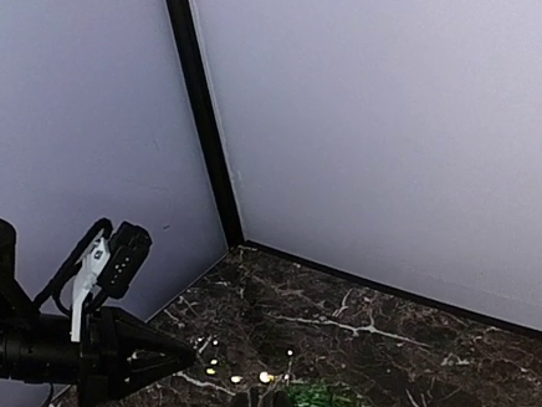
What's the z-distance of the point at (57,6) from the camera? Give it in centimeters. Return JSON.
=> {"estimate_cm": 55}
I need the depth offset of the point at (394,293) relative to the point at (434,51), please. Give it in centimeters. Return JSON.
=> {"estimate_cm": 21}
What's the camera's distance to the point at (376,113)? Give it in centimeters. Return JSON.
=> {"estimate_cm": 61}
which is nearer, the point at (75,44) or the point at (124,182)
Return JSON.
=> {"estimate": "point at (75,44)"}
